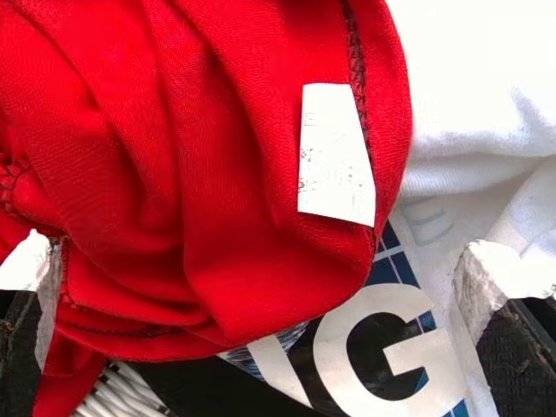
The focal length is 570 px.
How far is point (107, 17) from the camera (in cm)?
11.9
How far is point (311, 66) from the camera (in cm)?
11.8
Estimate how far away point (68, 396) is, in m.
0.28
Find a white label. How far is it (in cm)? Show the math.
Pixel: (335, 167)
Endpoints: (335, 218), (341, 84)
Size in pixels = sqrt((341 - 335)^2 + (218 - 84)^2) = 134 px
Actual size: about 2.7 cm
Distance from the camera = focal length * actual size / size in pixels = 570 * 2.7 / 134 = 11.5 cm
